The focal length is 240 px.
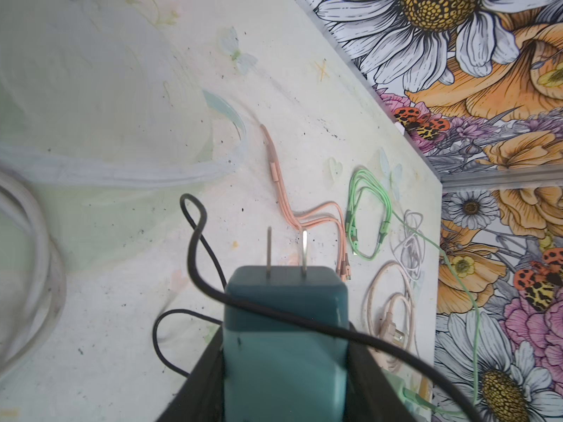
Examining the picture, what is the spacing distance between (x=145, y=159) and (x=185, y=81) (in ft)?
0.255

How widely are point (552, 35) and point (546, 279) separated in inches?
20.60

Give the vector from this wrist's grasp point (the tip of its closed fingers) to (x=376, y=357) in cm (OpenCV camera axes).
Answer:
(16.7, 19.3, 32.5)

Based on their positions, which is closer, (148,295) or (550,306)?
(148,295)

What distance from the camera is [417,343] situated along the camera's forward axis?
54.6cm

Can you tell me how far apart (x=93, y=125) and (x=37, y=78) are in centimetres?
3.7

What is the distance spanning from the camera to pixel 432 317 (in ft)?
2.029

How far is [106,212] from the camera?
6.89 inches

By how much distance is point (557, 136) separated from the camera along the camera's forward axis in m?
0.493

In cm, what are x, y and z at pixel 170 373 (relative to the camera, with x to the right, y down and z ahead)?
(-9.2, 12.6, 20.3)

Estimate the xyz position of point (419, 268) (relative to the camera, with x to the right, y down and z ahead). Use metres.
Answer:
(0.333, 0.127, 0.568)

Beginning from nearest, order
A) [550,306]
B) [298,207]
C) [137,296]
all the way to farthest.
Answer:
[137,296], [298,207], [550,306]

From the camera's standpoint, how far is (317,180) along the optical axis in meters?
0.330

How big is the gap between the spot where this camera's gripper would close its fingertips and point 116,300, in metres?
0.148

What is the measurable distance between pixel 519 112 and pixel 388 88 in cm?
25.8

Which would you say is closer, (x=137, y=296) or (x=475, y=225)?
(x=137, y=296)

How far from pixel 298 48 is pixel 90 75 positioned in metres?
0.242

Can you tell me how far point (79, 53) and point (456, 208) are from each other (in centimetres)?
90.7

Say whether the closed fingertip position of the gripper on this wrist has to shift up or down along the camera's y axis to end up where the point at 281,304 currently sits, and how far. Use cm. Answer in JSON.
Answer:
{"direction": "up", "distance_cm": 2.2}

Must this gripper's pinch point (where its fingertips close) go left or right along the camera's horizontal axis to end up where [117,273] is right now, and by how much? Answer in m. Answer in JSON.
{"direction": "left", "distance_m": 0.122}

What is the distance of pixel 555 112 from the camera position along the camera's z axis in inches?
17.17

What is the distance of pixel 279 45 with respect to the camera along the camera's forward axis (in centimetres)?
28.9

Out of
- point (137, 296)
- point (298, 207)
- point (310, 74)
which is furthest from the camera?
point (310, 74)

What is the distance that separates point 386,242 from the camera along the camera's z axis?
18.21 inches

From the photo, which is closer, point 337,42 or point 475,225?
point 337,42

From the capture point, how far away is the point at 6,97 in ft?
0.471

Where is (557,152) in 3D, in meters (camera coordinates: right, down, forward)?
(0.647, -0.128, 0.540)
